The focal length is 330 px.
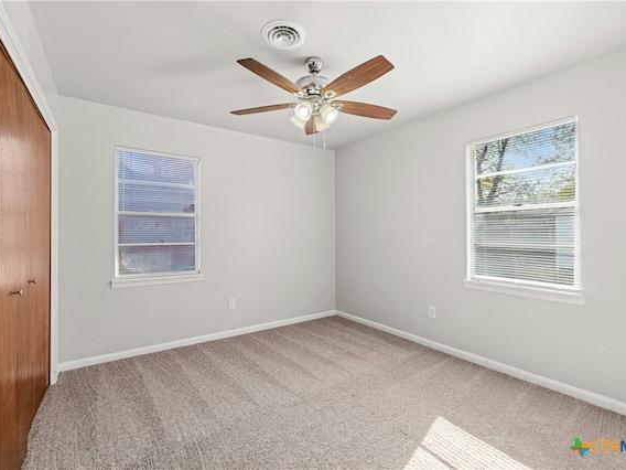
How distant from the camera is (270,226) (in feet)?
14.4

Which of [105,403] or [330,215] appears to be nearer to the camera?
[105,403]

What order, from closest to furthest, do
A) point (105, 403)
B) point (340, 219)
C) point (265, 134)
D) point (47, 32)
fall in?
point (47, 32) < point (105, 403) < point (265, 134) < point (340, 219)

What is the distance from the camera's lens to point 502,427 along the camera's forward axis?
2173 mm

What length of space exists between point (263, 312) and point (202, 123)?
2445 mm

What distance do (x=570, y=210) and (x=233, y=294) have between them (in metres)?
3.48

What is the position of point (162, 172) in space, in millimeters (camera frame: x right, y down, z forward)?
(-1665, -688, 3640)

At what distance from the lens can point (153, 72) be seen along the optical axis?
8.52 feet

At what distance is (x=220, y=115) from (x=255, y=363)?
2.58 m

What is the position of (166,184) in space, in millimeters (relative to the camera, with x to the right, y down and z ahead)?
(-1624, -557, 3656)

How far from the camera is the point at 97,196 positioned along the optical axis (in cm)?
322

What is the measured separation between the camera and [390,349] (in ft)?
11.8

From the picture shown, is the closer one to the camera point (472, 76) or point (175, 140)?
point (472, 76)

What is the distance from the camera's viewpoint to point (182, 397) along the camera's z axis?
256cm

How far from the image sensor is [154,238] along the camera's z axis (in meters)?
3.60

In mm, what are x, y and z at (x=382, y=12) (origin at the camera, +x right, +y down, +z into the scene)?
(406, -1293, 1922)

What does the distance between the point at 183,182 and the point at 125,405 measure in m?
2.29

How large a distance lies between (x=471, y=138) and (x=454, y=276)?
1.38 m

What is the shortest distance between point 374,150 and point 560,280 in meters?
2.51

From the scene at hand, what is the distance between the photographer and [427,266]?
12.1 feet

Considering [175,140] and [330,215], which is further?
[330,215]

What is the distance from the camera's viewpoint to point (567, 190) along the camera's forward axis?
2.63 m

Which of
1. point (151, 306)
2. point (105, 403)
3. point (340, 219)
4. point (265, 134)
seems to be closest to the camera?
point (105, 403)
